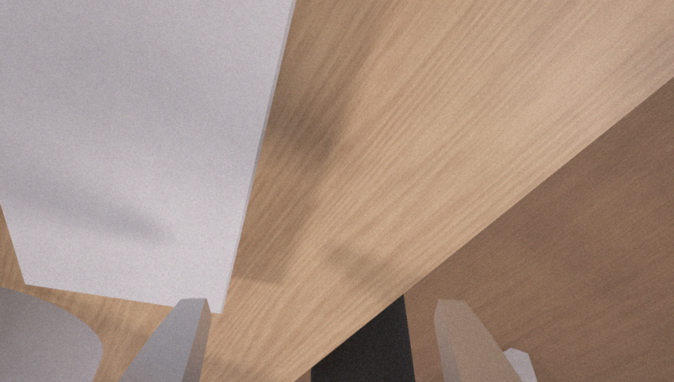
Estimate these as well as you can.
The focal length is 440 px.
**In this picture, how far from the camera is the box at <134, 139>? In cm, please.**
That's 10 centimeters.

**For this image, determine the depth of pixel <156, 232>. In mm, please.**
It's about 127 millimeters away.

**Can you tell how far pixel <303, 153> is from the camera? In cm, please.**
Its depth is about 14 centimeters.

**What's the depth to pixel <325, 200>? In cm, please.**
15 centimeters.

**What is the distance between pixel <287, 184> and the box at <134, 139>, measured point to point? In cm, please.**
Just about 5 centimeters.

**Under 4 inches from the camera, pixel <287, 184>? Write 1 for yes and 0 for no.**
0

